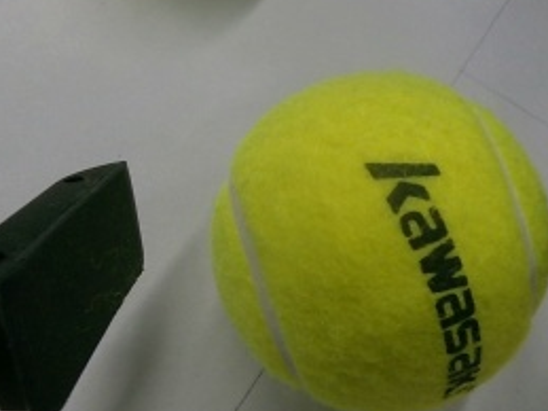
The distance between the camera and the yellow tennis ball at (381, 244) comes out to 2.4 inches.
The point at (432, 236) has a depth from the camera of 2.4 inches.
The image puts the point at (257, 162) at a depth of 2.9 inches.
Of the point at (542, 15) and the point at (540, 257), the more remote from the camera is the point at (542, 15).
The camera sees the point at (43, 327) at a depth of 2.7 inches.
